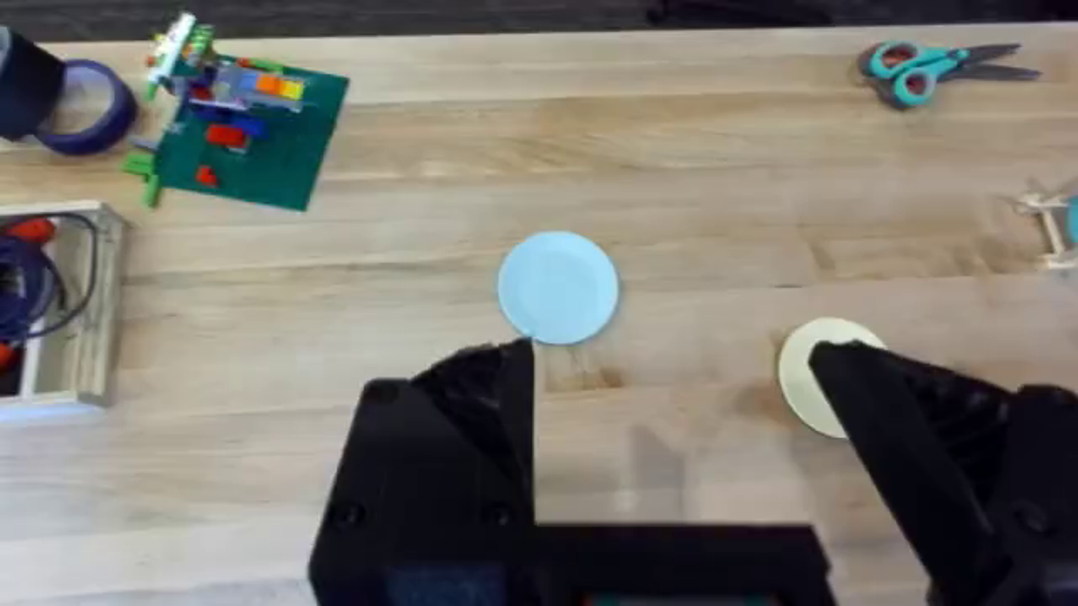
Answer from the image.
Relative to the camera, the light blue plate @ (556,275) sits at a depth of 59.3 centimeters.
In reality, the light blue plate @ (556,275) is 11.4 centimeters wide.
